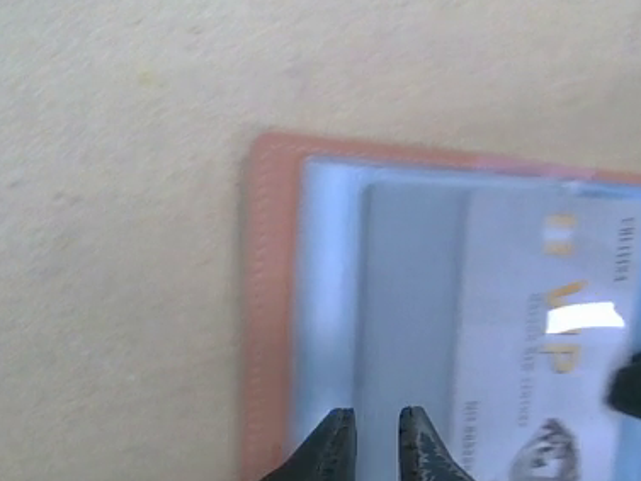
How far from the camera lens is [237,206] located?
17.1cm

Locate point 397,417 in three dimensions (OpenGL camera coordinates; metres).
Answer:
(0.021, -0.048, -0.176)

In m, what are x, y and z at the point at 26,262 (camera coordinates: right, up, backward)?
(-0.067, -0.006, -0.162)

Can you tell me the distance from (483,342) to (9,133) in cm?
12.7

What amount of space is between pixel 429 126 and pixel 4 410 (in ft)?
0.414

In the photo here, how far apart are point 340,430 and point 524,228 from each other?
89 mm

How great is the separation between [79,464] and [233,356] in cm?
4.5

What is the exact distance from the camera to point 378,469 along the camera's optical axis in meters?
0.175

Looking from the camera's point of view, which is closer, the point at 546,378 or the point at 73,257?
the point at 73,257

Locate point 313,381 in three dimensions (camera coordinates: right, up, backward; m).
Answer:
(-0.002, -0.037, -0.173)

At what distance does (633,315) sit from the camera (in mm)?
189

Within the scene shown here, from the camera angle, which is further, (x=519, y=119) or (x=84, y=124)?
(x=519, y=119)

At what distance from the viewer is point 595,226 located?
18.8 cm

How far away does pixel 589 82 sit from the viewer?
0.624 feet

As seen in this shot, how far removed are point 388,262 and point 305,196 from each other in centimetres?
2.8

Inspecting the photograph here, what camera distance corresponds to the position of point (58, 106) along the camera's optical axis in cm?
16.3

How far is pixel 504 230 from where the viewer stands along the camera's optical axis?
180 mm

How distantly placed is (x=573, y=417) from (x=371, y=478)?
2.53 inches

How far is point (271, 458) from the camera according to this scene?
172 millimetres

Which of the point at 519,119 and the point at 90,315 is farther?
the point at 519,119

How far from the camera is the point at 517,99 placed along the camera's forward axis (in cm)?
18.6
